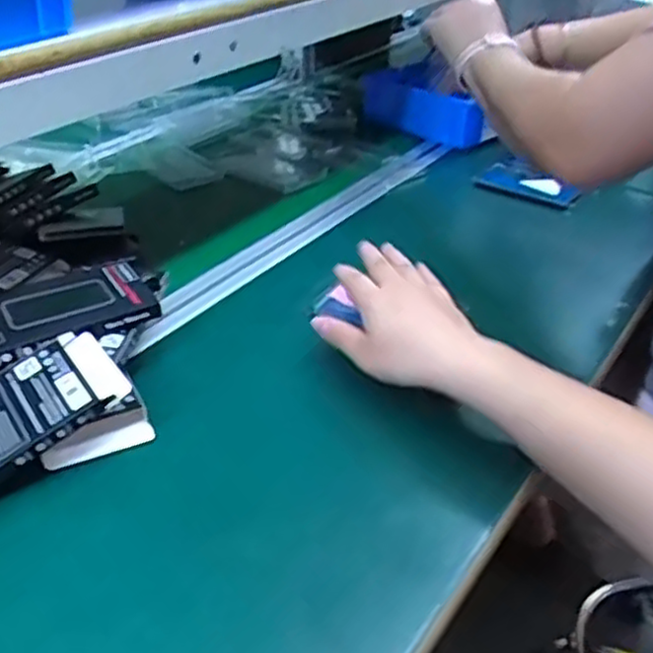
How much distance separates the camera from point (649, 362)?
0.729 metres

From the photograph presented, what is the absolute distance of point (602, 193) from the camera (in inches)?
30.41

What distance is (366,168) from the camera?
0.901m

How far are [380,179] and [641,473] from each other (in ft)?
1.678

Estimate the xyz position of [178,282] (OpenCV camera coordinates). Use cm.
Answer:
(-18.7, -5.5, 90.4)

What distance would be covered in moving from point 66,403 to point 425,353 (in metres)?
0.236

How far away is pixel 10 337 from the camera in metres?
0.495

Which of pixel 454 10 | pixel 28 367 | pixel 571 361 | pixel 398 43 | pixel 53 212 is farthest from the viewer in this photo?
pixel 398 43

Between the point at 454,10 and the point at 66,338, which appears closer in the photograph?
the point at 66,338

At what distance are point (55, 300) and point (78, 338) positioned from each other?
0.058 metres

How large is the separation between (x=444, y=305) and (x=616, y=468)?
0.164 metres

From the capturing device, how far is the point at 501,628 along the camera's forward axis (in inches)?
44.03

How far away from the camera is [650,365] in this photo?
728 mm

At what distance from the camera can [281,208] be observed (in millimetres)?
919

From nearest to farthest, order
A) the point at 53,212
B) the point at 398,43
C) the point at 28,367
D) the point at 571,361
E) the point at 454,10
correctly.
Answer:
the point at 28,367
the point at 53,212
the point at 571,361
the point at 454,10
the point at 398,43

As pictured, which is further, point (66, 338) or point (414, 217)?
point (414, 217)

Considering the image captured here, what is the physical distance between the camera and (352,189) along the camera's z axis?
0.860 m

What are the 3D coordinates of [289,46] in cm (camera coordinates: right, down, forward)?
(-6.4, -45.8, 120.4)

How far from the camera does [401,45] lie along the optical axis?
147.0 centimetres

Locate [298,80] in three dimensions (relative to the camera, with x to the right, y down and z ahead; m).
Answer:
(-0.051, -0.416, 1.244)

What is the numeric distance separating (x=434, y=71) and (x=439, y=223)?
8.21 inches

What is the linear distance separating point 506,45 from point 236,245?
0.377 metres
